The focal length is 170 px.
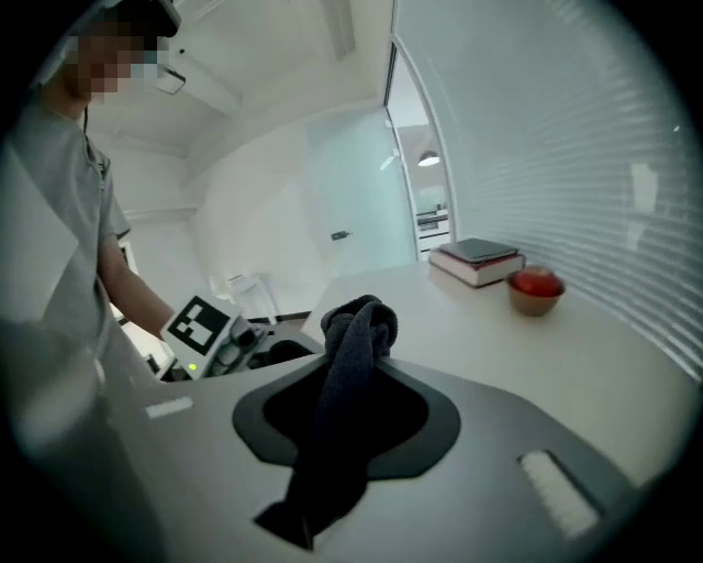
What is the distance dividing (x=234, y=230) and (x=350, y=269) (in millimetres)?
1565

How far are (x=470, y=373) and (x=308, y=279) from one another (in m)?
1.88

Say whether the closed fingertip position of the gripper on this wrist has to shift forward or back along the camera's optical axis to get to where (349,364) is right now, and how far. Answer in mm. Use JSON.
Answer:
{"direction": "back", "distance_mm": 23}

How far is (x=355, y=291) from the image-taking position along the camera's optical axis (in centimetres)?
51.1

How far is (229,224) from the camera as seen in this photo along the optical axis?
178.7 cm

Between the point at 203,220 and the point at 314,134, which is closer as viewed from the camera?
the point at 314,134

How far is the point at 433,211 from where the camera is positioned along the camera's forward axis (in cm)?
198.7

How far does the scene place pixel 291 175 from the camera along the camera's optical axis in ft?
5.22

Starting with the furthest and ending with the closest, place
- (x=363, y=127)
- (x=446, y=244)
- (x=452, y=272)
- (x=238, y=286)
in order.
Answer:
(x=238, y=286), (x=363, y=127), (x=446, y=244), (x=452, y=272)

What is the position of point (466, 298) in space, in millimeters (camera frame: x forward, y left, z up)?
(323, -249, -48)

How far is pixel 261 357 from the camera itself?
0.19 metres

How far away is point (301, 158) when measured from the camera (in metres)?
1.54

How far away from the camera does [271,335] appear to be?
0.20 m

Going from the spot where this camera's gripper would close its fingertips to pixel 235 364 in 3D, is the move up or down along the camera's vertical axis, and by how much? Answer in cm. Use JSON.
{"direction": "down", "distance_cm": 4.6}

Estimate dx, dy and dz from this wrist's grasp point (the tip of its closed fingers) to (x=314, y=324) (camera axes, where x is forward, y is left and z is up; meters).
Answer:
(0.270, 0.083, -0.060)

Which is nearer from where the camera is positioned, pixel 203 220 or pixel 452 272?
pixel 452 272

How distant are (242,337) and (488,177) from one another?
84.0cm

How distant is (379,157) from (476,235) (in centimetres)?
135.9

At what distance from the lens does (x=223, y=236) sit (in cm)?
183.3

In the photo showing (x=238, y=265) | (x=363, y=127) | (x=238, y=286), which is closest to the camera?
(x=363, y=127)

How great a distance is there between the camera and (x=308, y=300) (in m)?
1.99

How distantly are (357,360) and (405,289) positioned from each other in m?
0.39

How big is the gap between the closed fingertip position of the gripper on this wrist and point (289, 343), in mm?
125

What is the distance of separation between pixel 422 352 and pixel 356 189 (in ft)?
5.62

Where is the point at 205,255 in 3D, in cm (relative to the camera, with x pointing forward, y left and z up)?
(192.4, 212.4, 30.7)

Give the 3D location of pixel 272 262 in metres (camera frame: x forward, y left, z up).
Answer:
(1.876, 0.963, 0.177)

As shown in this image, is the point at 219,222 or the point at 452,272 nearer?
the point at 452,272
